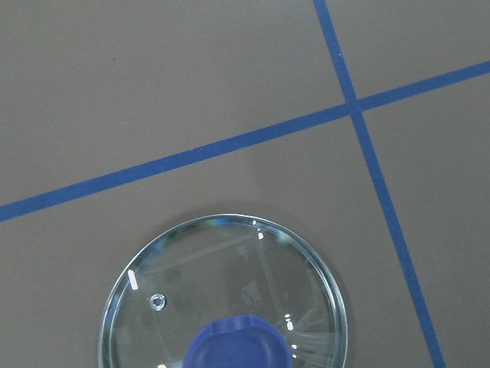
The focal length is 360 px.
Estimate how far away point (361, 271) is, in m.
0.28
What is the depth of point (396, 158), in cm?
28.5
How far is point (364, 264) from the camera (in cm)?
27.6
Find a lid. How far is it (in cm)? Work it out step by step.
Position in the image: (230, 261)
Edges: (111, 290), (340, 290)
Apparent size = 340 - 111 = 229 px
Real size ~ 16.5 cm
Depth = focal length * real size / apparent size = 360 * 16.5 / 229 = 25.9 cm
